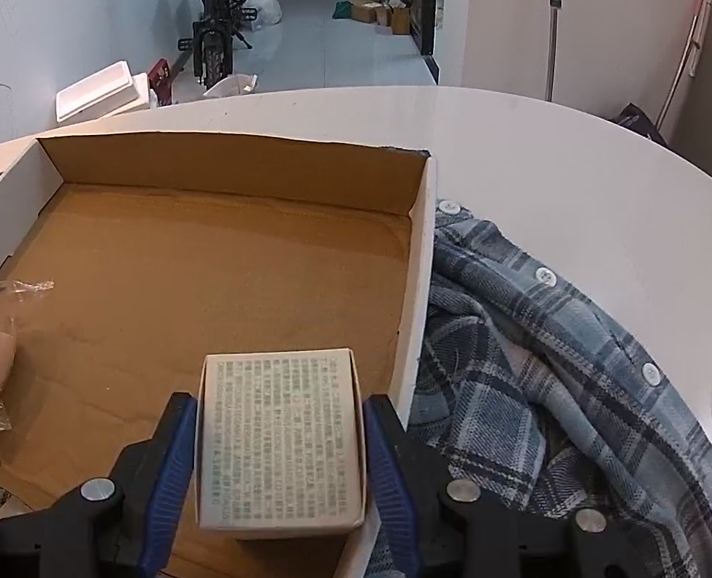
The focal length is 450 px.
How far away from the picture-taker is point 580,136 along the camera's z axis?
0.333 m

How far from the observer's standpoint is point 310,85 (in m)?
1.954

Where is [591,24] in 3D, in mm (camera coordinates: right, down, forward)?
(780, -805, 1088)

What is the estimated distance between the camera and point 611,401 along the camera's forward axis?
0.477 ft

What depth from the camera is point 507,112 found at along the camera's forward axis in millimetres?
348

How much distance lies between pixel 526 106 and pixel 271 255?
287 millimetres

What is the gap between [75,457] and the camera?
0.148m

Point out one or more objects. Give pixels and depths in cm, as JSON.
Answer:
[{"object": "small white printed carton", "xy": [280, 444], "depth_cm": 11.0}, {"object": "blue plaid shirt", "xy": [567, 372], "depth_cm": 15.8}, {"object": "shallow cardboard box", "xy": [423, 268], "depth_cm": 15.6}]

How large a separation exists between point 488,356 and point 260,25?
290.3 centimetres

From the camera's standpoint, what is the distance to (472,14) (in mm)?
1119

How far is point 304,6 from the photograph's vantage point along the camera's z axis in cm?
283.2

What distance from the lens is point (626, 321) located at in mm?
217

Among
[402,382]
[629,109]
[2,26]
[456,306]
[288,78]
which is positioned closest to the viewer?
[402,382]

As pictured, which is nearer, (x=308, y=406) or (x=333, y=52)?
(x=308, y=406)

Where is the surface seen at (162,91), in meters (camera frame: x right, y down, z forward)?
(-0.672, -0.723, 1.399)

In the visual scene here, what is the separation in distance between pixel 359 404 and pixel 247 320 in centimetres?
8.8

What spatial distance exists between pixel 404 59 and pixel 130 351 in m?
2.381

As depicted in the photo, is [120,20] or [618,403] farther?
[120,20]
